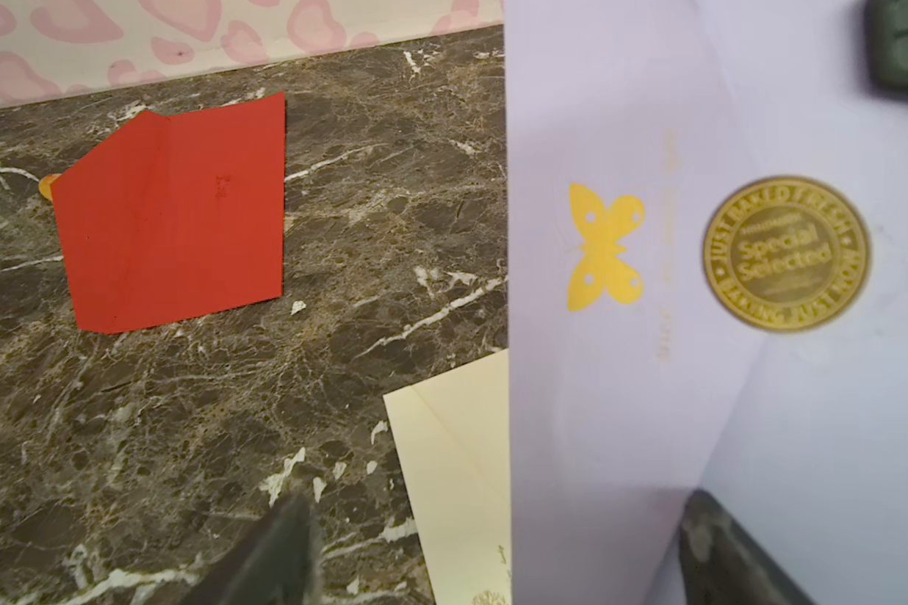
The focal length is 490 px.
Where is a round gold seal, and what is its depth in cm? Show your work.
Position in the image: (787, 234)
Opposite edges: (786, 176), (786, 330)
Size in the image = 330 - 176 = 154 px
Physical size ~ 2.3 cm
Depth = focal length * physical size / size in the image = 490 * 2.3 / 154 = 7.3 cm
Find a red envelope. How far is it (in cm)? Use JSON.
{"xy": [170, 204], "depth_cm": 38.2}
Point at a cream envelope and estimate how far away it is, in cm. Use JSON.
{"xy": [449, 412], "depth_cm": 28.5}
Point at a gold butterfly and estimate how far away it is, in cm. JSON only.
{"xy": [602, 225], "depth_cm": 8.8}
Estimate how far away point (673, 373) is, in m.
0.086
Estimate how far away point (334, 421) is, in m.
0.287
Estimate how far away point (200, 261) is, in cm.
35.3
